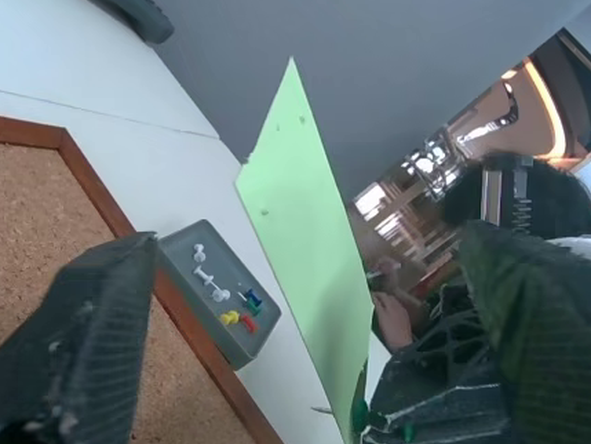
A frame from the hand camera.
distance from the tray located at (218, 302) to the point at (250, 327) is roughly 2.7 centimeters
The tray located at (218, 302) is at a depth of 34.7 centimeters.
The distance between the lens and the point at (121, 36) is 63.3 centimeters.
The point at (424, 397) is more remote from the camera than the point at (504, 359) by 3.8 centimeters.
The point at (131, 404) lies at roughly 8.3 centimeters from the camera.
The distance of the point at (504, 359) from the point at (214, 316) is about 24.9 centimeters.
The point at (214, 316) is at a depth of 32.2 centimeters.
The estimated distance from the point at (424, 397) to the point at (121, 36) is 61.8 centimeters.
